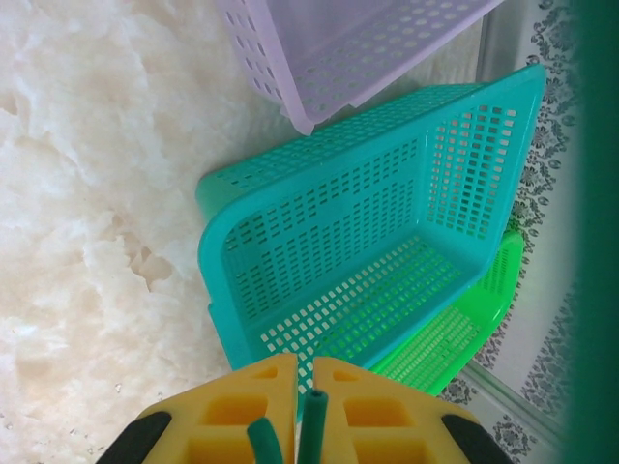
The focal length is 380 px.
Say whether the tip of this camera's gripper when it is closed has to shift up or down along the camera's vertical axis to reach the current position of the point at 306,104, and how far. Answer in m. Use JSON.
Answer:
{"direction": "up", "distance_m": 0.121}

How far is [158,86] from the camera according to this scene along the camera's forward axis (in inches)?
9.80

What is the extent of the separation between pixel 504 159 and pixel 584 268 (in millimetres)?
250

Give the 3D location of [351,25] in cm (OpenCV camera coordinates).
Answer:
(4.0, -17.2, 31.0)

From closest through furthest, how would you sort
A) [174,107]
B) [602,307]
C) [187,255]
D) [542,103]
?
[174,107] → [187,255] → [542,103] → [602,307]

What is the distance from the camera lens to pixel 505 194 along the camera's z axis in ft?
1.38

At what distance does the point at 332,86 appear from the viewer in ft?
0.86

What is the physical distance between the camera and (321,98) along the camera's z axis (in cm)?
25.5

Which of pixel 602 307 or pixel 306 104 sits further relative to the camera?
pixel 602 307

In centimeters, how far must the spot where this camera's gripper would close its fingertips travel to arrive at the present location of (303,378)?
0.2

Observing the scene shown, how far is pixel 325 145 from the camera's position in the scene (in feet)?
0.94

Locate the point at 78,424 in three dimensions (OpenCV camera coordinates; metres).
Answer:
(-0.203, 0.172, 0.341)

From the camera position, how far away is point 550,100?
0.44 metres

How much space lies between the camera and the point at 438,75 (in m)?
0.41

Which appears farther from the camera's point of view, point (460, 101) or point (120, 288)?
point (120, 288)

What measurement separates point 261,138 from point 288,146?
24 mm

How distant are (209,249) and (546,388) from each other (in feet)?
2.53

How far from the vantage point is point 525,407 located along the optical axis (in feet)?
2.53

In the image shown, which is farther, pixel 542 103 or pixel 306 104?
pixel 542 103

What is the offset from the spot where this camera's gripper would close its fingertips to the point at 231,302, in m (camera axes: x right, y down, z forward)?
(-0.045, 0.007, 0.140)

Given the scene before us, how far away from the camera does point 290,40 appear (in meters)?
0.28

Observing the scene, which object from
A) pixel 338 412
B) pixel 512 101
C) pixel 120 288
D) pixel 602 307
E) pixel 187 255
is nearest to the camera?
pixel 338 412

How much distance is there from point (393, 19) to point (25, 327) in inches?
14.33

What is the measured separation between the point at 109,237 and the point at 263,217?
0.430 ft

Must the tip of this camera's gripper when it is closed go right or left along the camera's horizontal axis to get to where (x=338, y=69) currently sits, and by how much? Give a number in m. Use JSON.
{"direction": "right", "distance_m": 0.025}

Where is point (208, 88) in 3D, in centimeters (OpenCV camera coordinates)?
(-6.7, -10.4, 27.0)

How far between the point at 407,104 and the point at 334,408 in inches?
12.66
